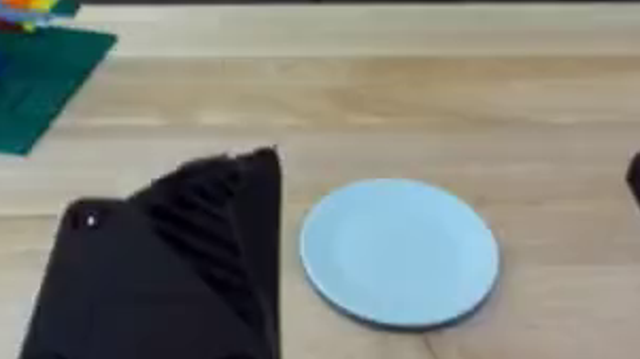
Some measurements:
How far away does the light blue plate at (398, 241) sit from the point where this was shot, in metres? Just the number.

0.463

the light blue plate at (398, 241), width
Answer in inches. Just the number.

4.5

